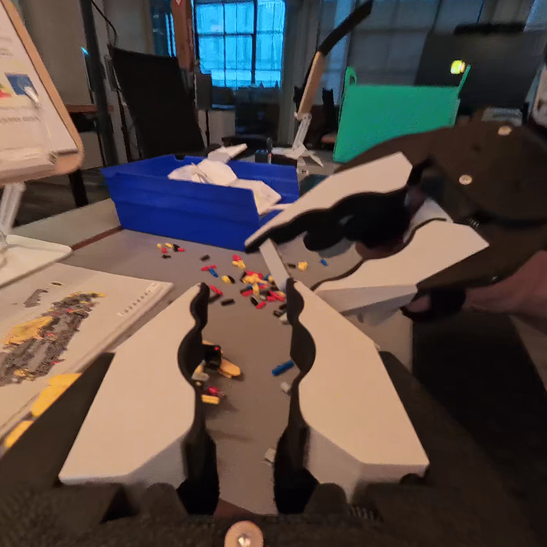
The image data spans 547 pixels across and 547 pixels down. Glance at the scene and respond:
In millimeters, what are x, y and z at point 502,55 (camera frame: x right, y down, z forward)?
(3248, -3020, 5396)

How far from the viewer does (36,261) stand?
454 mm

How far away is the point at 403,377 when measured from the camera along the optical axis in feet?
0.28

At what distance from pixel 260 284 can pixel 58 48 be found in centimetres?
494.9

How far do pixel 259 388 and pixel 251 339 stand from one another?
0.07 metres

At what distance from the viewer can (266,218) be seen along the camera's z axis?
0.53 meters

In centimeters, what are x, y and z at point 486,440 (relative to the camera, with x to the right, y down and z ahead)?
(14.2, 11.5, 21.6)

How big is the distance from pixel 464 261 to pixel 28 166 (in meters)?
0.46

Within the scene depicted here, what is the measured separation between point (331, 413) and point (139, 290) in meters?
0.38

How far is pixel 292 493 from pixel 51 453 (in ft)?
0.57

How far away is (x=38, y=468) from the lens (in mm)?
56

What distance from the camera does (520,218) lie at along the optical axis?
0.16 metres

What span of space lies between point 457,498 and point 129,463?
0.203 ft

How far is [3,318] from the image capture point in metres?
0.33

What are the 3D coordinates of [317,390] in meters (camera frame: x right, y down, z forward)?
(0.011, 0.030, 0.079)

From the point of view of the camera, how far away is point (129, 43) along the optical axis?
16.207ft

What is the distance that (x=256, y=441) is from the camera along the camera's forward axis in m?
0.22

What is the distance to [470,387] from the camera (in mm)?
263
